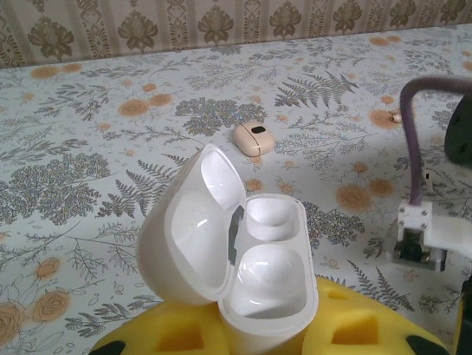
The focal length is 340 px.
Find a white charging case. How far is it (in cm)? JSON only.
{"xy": [258, 275], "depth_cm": 8.0}
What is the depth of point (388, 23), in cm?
75.4
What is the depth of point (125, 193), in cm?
37.7
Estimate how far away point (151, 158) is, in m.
0.417
